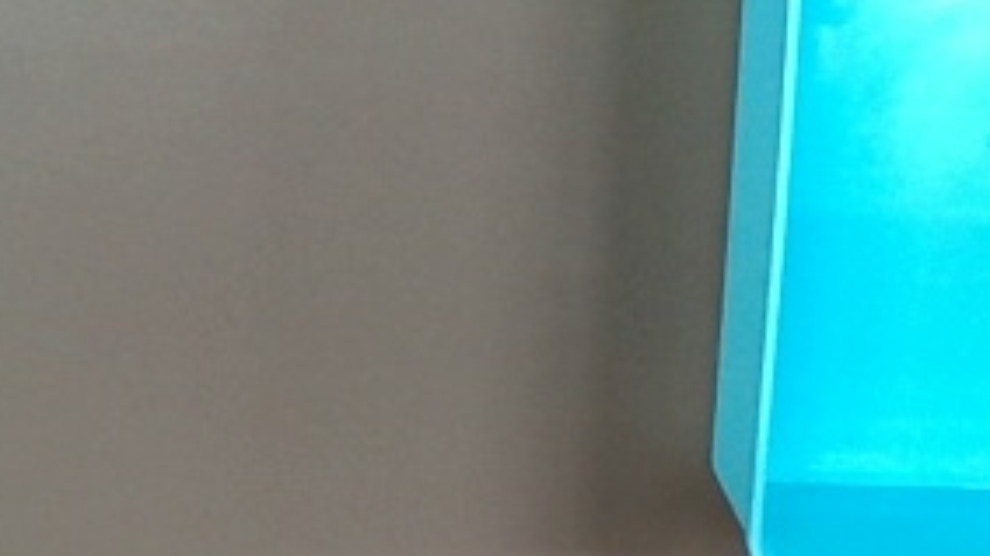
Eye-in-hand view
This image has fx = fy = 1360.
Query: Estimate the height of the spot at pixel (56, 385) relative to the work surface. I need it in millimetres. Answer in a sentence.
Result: It's 0 mm up.
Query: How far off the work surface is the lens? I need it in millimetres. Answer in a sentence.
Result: It's 563 mm up.
